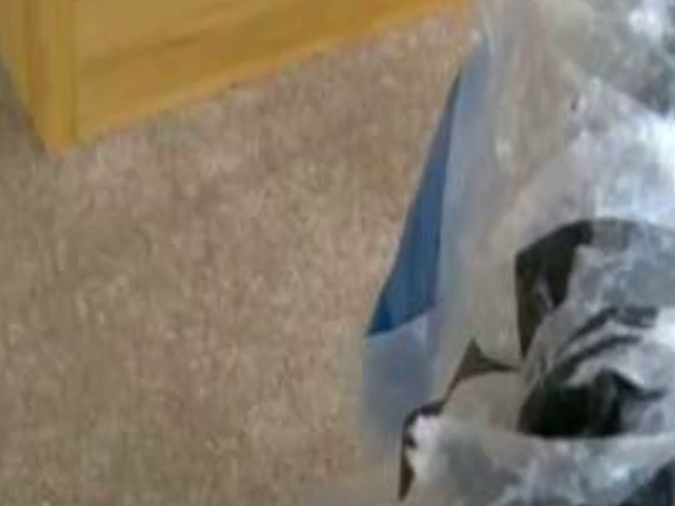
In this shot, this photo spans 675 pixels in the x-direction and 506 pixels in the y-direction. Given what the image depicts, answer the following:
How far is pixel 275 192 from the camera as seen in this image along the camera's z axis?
19.25 inches

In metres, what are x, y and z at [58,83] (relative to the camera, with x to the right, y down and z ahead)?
(-0.138, -0.062, 0.443)

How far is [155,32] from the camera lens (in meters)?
0.461

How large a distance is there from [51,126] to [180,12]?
0.081 m

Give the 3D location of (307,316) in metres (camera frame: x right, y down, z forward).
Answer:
(-0.015, 0.028, 0.458)

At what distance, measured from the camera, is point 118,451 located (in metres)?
0.398

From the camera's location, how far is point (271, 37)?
1.670ft

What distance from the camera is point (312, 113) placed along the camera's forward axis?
520mm

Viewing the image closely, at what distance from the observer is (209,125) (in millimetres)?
501

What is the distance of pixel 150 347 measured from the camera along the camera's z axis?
427 millimetres

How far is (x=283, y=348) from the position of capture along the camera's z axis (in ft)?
1.460

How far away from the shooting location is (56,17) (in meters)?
0.421

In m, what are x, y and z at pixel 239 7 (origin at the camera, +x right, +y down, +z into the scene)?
(-0.052, -0.101, 0.485)
